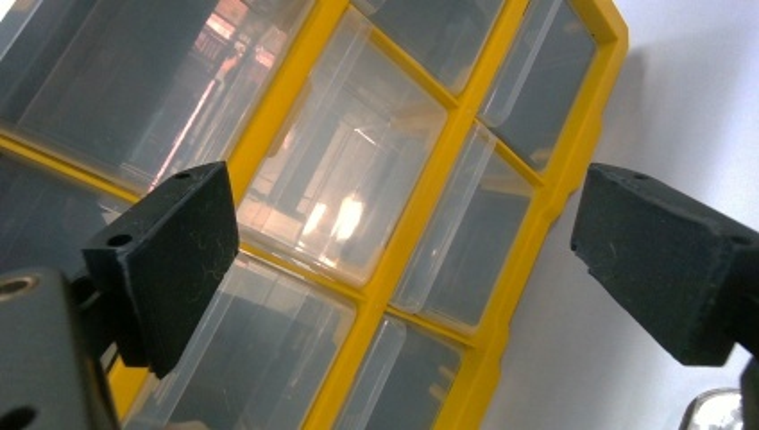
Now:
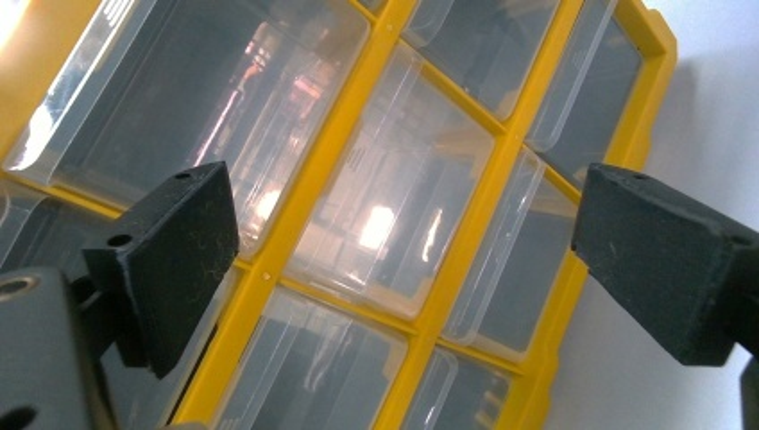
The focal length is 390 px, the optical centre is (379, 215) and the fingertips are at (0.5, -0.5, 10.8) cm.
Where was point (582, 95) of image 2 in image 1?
[534, 74]
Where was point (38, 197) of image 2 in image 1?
out of view
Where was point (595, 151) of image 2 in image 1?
[548, 132]
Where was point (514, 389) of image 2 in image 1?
[465, 361]
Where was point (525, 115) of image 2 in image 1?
[478, 90]
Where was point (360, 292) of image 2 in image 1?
[309, 258]
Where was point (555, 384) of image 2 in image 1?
[505, 357]
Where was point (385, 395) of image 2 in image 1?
[332, 360]
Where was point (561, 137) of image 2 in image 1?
[512, 112]
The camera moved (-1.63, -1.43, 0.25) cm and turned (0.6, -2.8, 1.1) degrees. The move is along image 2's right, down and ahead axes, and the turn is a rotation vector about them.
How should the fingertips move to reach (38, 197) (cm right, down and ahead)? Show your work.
Match in image 1: out of view, so can't triangulate
Estimated depth: about 12.2 cm
Right of the camera = (x - centre x) * depth / focal length = (38 - 379) * 12.2 / 390 = -10.7 cm
Down from the camera = (y - centre y) * depth / focal length = (197 - 215) * 12.2 / 390 = -0.6 cm
Offset = (right, down, depth) - fingertips = (-10.7, -0.6, 12.2) - (0.5, -0.5, 10.8) = (-11.2, -0.1, 1.4) cm
If I closed now, would that point be between the fingertips? no
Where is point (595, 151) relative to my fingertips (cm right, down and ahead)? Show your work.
Match in image 1: (548, 132)
Lens distortion: small
Without the rotation = (548, 132) rotated by (-0.6, 2.8, -1.1) degrees = (569, 131)
Parallax in x = 569 - 595 = -26 px
Pixels from centre = 569 - 379 = 190 px
Depth = (focal length * move right - pixels from centre * move ahead) / parallax = (390 * (-1.63) - 190 * 0.25) / (-26) = (-635.7 - 47.5) / (-26) = -683.2 / (-26) = 26.3 cm
Right of the camera = (x - centre x) * depth / focal length = (595 - 379) * 26.3 / 390 = 14.6 cm
Down from the camera = (y - centre y) * depth / focal length = (151 - 215) * 26.3 / 390 = -4.3 cm
Offset = (right, down, depth) - fingertips = (14.6, -4.3, 26.3) - (0.5, -0.5, 10.8) = (14.1, -3.8, 15.5) cm
If I closed now, would that point be between the fingertips? no
